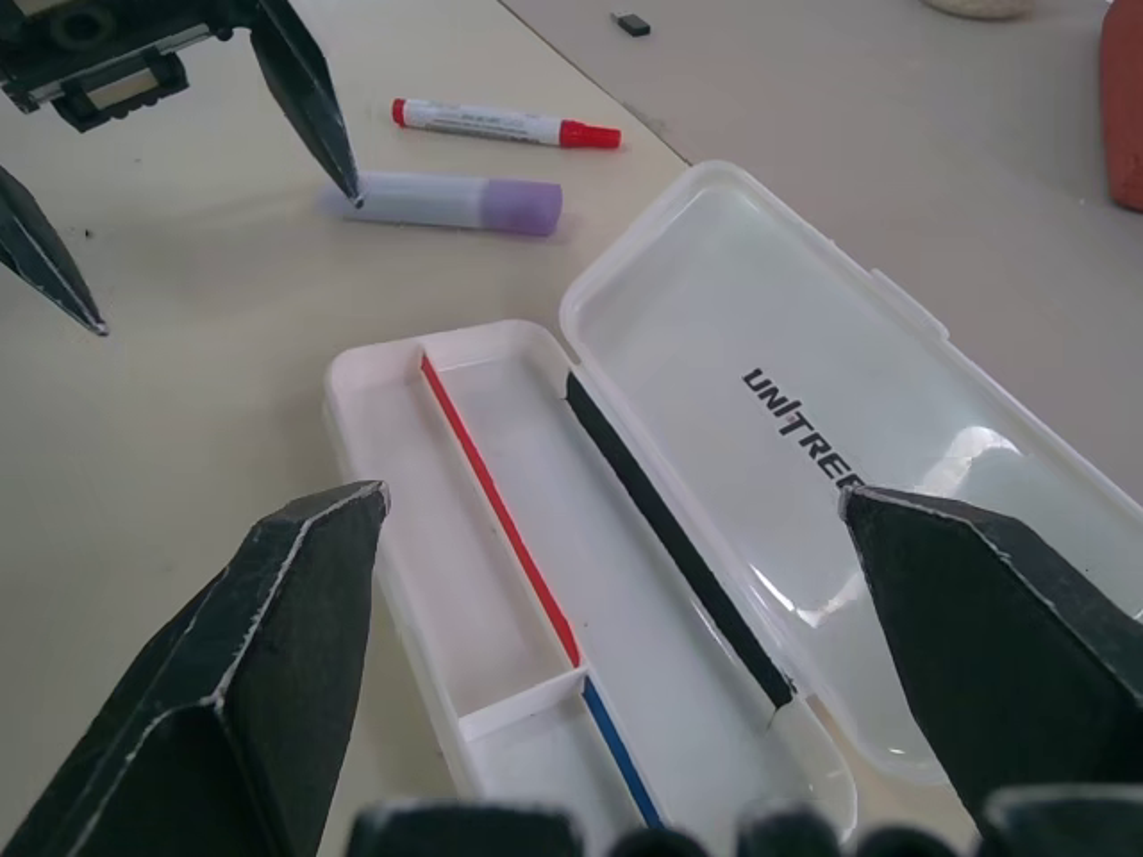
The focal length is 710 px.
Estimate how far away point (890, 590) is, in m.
0.09
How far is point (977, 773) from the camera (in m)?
0.07
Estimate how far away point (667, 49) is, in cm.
45.9
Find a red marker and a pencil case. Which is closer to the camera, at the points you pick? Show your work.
Red marker: at (506, 125), depth ~ 37.3 cm
Pencil case: at (588, 536), depth ~ 22.4 cm
Compare the depths: 22.4 < 37.3
Answer: pencil case
